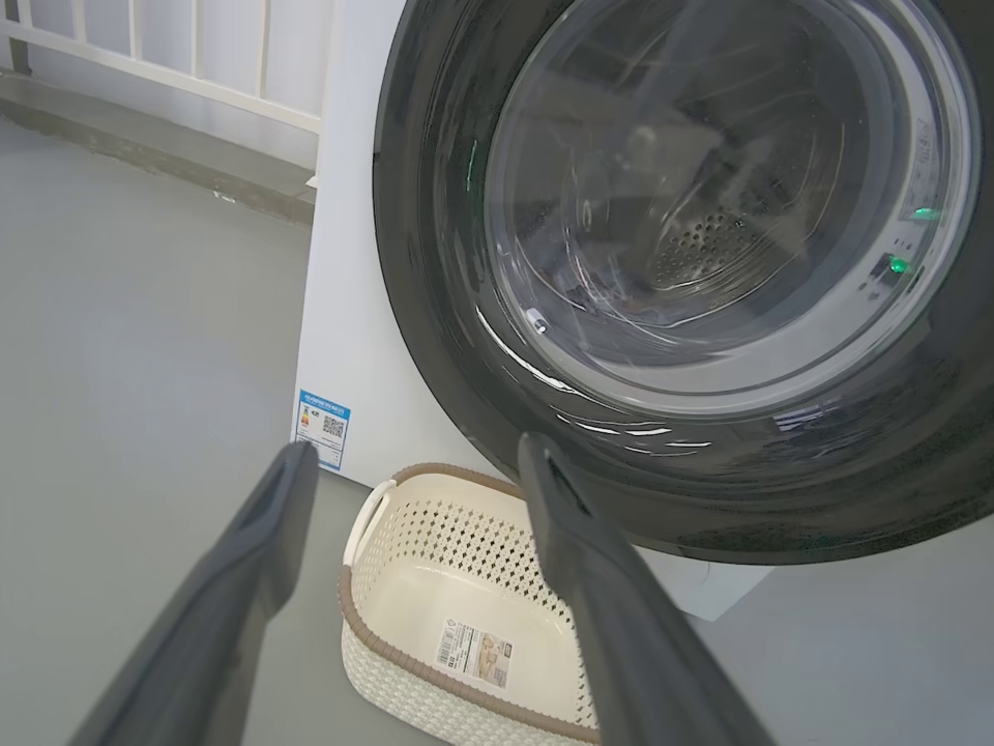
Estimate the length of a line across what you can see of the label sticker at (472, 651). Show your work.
Real size ≈ 7.5 cm
Edge pixels: (440, 640), (508, 665)
Size in pixels = √((508 - 440)² + (665 - 640)²) = 72 px
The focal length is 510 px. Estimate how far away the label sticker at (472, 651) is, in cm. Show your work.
Depth = focal length × real size / size in pixels = 510 × 7.5 / 72 = 53.1 cm
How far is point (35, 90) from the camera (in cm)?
130.7
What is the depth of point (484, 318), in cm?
44.8
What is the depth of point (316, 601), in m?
0.531
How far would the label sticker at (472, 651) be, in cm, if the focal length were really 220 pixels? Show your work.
Depth = focal length × real size / size in pixels = 220 × 7.5 / 72 = 22.9 cm
